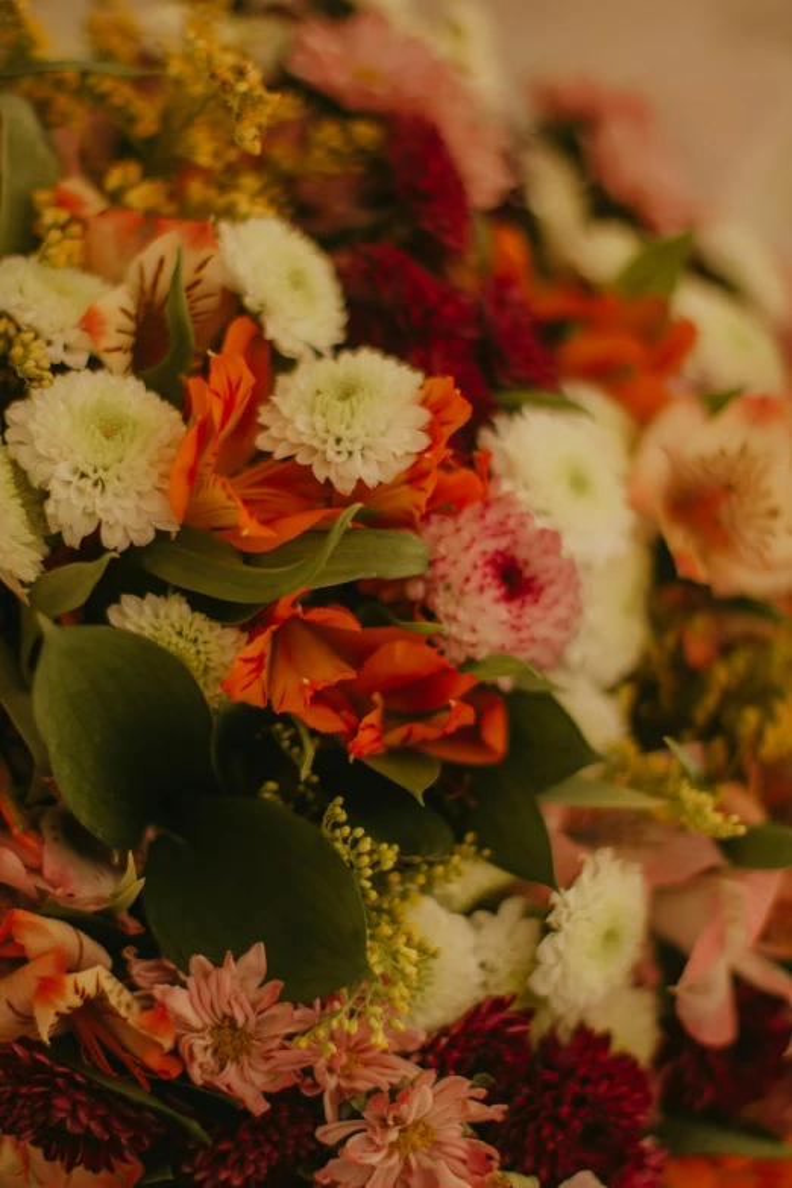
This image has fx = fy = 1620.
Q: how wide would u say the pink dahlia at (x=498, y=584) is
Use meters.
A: 0.051 meters
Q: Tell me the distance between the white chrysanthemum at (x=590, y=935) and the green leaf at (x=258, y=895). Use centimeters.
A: 9.8 centimeters
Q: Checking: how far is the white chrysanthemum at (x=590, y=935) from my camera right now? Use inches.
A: 17.9 inches
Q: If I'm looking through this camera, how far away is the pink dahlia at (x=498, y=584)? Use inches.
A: 17.5 inches
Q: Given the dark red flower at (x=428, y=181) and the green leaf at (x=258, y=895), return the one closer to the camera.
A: the green leaf
